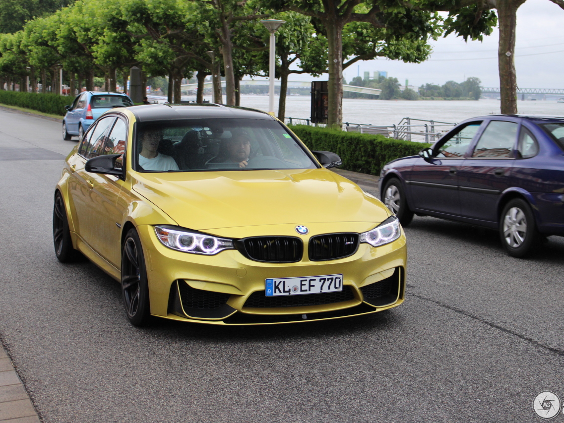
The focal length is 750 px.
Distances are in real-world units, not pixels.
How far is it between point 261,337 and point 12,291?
8.08 feet

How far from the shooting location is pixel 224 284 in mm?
4554

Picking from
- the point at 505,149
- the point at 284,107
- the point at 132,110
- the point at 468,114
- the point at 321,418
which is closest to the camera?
the point at 321,418

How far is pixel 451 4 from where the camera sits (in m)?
15.9

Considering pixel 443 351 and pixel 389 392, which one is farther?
pixel 443 351

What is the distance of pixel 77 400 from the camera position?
3.83m

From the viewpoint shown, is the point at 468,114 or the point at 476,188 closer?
the point at 476,188

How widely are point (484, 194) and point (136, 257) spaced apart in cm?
472

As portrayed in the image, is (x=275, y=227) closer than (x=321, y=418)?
No

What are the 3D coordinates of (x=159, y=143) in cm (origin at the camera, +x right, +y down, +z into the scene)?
(-97, -54, 593)

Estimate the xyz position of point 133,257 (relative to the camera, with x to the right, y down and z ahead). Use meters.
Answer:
(-1.00, 0.31, 5.06)

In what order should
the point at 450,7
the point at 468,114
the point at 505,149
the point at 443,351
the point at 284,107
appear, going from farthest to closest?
the point at 468,114 > the point at 284,107 > the point at 450,7 > the point at 505,149 > the point at 443,351

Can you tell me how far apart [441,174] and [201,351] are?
5311 millimetres

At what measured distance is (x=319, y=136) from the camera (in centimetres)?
1965

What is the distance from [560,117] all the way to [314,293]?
4.87m

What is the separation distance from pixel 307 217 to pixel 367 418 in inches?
61.9

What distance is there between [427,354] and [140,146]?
9.13 ft

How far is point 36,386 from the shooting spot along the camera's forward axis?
4.03 m

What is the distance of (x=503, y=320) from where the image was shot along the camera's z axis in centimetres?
538

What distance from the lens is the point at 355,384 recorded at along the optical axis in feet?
13.3

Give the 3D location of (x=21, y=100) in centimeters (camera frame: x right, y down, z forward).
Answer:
(-2225, -945, 6400)

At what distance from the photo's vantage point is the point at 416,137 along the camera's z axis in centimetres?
3379

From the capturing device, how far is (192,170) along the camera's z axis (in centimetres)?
578
